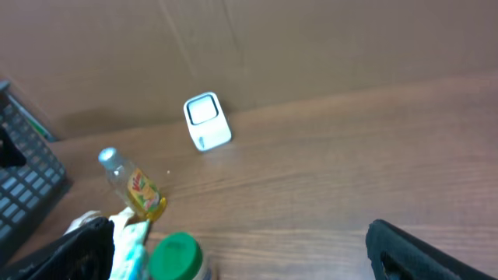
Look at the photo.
1. Compute the distance from the fingertips to the bottle near (x=135, y=189).
15.9 inches
2. How far must you still advance to be level with the green-lidded jar?
5.9 inches
3. Distance and direction, both horizontal and vertical, from the gripper's aim to the green-lidded jar?
left: 3.4 inches, then down: 7.9 inches
